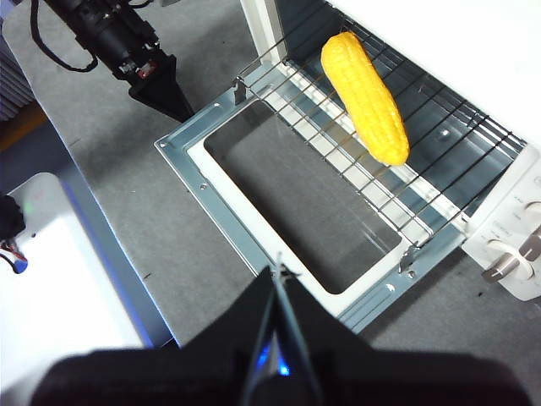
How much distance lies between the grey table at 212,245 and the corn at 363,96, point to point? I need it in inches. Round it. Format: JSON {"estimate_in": 9}
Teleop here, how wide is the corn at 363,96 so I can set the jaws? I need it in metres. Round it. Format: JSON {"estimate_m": 0.04}
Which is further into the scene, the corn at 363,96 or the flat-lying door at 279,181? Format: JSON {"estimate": "flat-lying door"}
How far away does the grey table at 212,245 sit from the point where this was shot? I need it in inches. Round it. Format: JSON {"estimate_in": 16}
